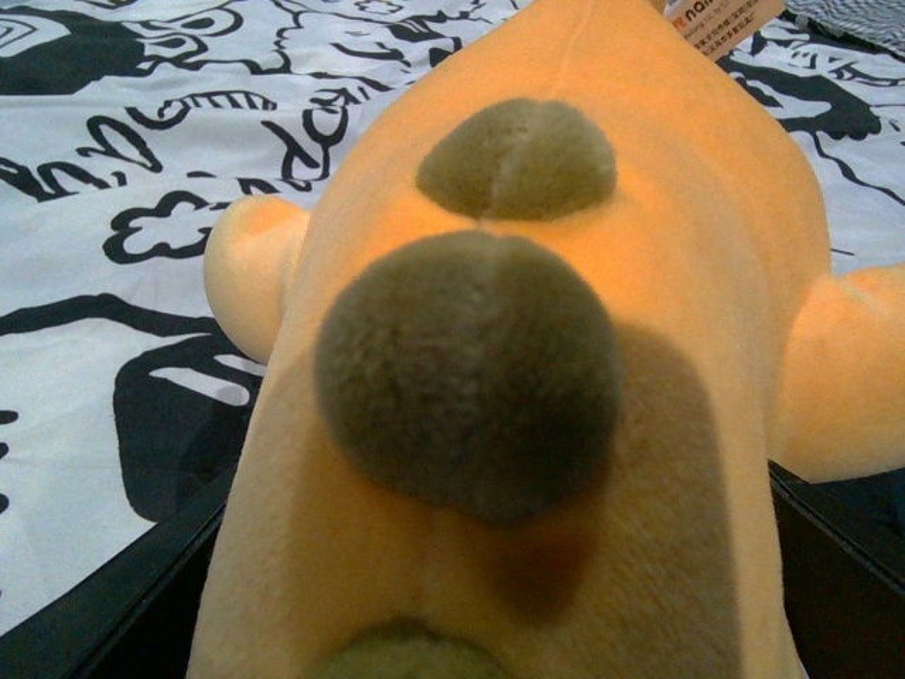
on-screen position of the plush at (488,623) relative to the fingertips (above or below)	Below.
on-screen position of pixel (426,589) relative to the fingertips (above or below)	Below.
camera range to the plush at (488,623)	2 inches.
